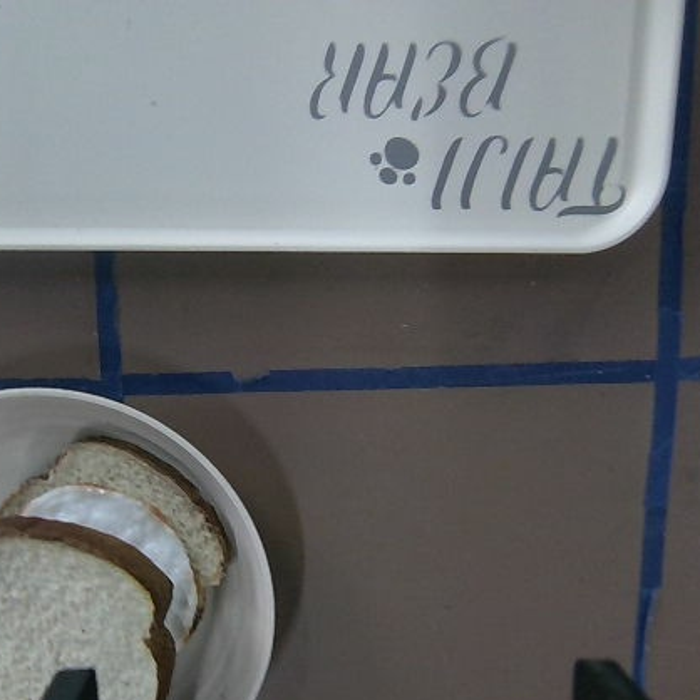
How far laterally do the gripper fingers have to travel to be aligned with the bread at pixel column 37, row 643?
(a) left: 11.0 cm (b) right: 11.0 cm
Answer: (a) left: 11.0 cm
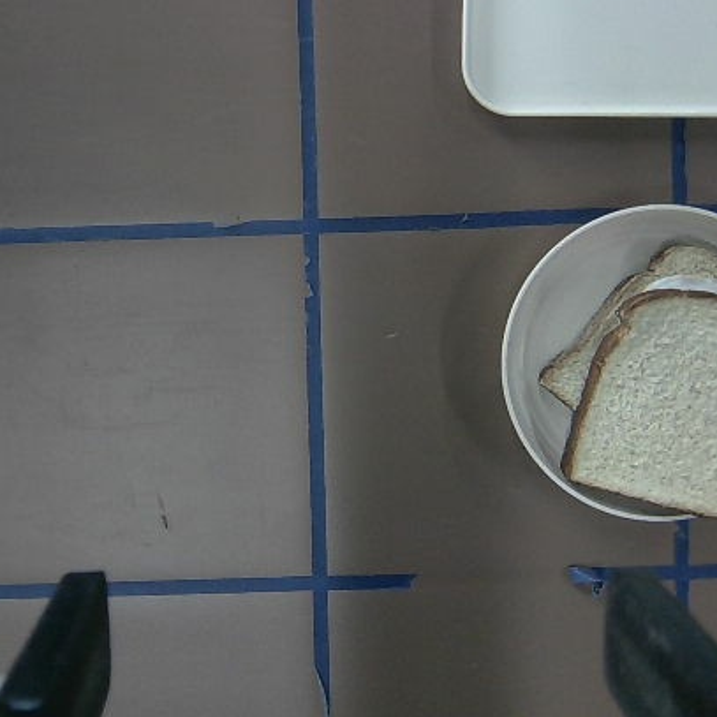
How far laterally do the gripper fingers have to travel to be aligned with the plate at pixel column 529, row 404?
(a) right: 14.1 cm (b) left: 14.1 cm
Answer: (a) right: 14.1 cm
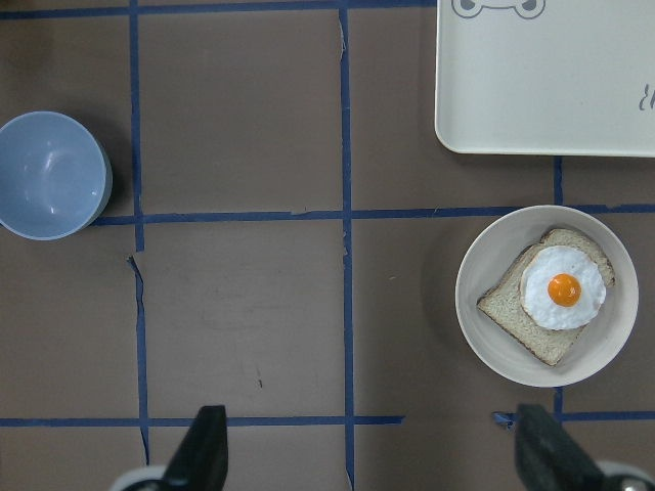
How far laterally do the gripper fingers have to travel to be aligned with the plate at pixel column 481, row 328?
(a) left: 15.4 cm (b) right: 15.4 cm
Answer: (b) right: 15.4 cm
